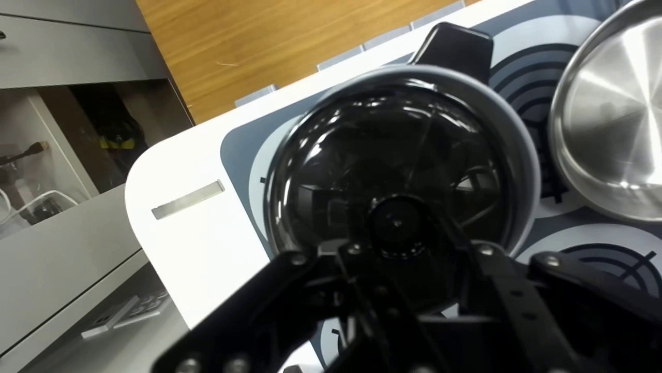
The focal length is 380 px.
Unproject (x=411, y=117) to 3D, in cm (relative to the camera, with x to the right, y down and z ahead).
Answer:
(3.4, -3.0, 16.1)

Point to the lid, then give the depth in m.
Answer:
[378, 144], 0.163 m

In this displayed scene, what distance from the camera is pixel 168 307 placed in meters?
0.745

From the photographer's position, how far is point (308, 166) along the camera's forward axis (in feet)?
0.554

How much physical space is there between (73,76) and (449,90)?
729 mm

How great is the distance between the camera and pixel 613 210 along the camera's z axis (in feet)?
0.667

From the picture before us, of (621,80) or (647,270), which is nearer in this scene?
(621,80)

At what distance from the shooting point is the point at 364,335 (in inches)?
3.49

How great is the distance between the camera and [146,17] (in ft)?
2.405

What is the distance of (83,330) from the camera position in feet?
2.559

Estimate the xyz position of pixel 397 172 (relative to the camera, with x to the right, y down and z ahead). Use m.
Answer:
(0.029, -0.007, 0.164)

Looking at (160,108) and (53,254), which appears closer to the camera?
(53,254)

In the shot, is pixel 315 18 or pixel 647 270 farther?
pixel 315 18

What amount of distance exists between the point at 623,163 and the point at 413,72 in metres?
0.144

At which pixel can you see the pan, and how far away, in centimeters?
[615, 119], 20.8 centimeters

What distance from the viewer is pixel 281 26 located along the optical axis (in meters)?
0.701

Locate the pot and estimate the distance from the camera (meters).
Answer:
(523, 155), 0.160 meters

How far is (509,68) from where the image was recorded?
212 millimetres

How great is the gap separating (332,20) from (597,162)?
0.573 m

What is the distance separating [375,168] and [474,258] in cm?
5.8
